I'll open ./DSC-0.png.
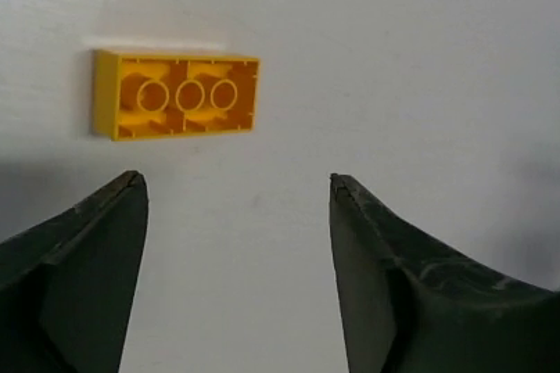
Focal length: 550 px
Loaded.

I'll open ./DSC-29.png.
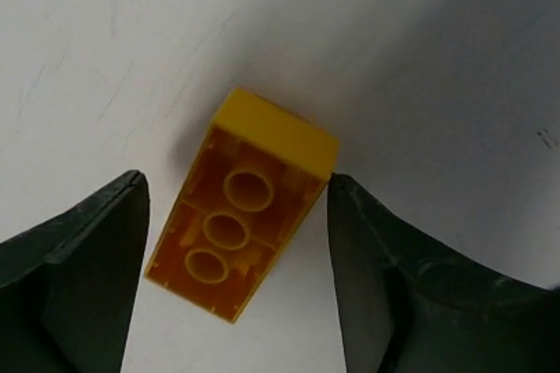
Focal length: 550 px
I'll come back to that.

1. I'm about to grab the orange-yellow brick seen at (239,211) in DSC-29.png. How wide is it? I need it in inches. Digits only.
1.2
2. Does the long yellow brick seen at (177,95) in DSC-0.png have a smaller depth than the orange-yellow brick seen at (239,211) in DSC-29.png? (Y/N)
N
